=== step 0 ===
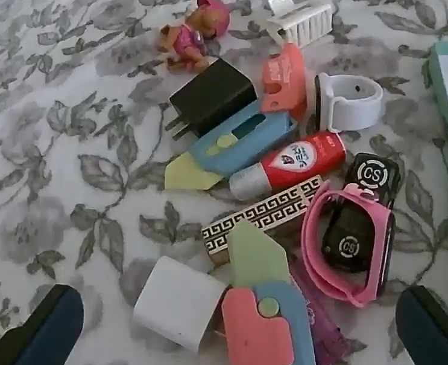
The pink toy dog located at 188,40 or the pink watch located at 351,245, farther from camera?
pink toy dog

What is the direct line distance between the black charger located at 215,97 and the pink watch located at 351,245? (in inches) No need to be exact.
5

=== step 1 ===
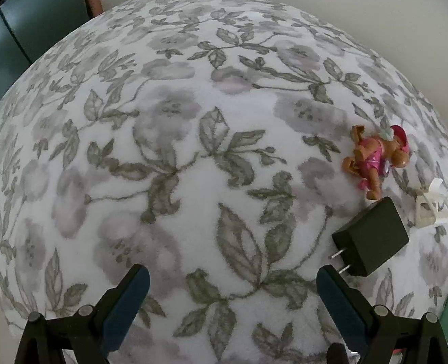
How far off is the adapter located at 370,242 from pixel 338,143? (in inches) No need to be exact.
4

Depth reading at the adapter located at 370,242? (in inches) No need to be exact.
4

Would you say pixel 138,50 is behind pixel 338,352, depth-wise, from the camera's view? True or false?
True.

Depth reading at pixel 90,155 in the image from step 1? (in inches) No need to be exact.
7

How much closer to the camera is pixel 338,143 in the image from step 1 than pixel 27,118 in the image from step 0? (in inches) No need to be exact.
7

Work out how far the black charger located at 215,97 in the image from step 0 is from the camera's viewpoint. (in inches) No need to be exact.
10

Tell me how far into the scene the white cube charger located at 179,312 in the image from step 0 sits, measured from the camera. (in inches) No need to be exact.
7

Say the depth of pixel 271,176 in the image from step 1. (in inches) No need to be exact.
6

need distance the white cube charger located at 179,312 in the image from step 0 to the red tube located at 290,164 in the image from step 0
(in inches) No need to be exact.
4

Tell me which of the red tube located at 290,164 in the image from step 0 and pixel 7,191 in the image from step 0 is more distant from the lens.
pixel 7,191 in the image from step 0

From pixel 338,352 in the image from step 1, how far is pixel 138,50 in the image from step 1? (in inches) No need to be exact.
15

